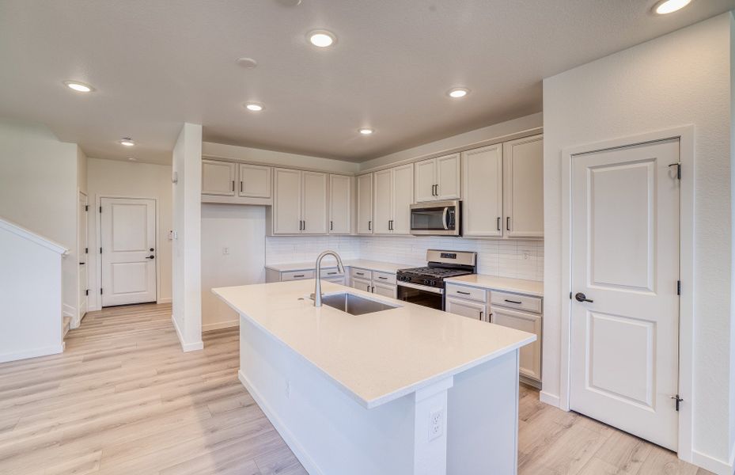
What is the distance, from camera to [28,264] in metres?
3.70

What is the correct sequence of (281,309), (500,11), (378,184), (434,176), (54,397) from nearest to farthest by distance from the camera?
(500,11) < (281,309) < (54,397) < (434,176) < (378,184)

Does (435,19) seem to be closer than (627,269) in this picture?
Yes

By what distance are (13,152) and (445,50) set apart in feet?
18.5

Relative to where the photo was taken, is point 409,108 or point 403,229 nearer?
point 409,108

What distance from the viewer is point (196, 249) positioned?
384cm

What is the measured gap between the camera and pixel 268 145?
470cm

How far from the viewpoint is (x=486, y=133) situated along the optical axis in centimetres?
387

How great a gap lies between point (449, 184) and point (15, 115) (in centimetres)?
467

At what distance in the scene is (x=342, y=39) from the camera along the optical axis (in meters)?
2.05

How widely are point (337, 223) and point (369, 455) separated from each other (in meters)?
4.07

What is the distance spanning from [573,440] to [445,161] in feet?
9.44

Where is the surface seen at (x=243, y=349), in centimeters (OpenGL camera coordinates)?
(-113, -101, -303)

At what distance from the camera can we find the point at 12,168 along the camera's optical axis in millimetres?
4406

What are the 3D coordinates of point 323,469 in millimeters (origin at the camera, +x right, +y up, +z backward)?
(-237, -1260, -1819)

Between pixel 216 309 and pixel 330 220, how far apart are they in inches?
81.6

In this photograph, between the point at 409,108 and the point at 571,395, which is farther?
the point at 409,108

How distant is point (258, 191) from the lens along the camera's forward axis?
459 centimetres

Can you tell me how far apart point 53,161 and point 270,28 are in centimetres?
459

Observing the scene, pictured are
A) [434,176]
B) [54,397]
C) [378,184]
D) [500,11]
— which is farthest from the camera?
[378,184]

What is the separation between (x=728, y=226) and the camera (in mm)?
1854

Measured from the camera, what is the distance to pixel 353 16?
1824mm

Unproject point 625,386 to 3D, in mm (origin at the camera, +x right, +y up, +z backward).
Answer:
(1738, -1005, -2252)
